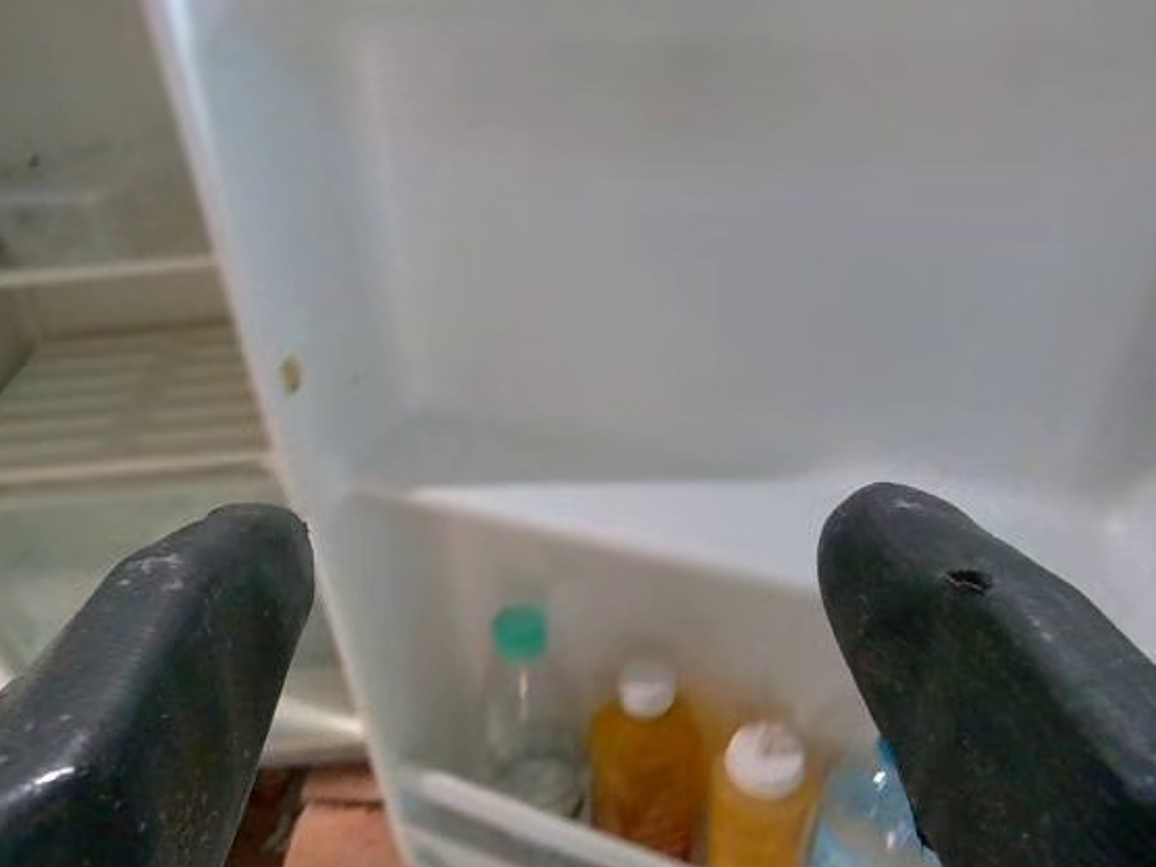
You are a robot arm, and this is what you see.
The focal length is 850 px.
I'm wondering how far the green cap at column 518, row 624 is from the orange bottle at column 647, row 795. Give it in millimetres.

121 mm.

What would you say the width of the green cap is? Give it in millimetres.

32 mm.

Determine whether the orange bottle at column 647, row 795 is wider than 130 mm. Yes or no?

No.

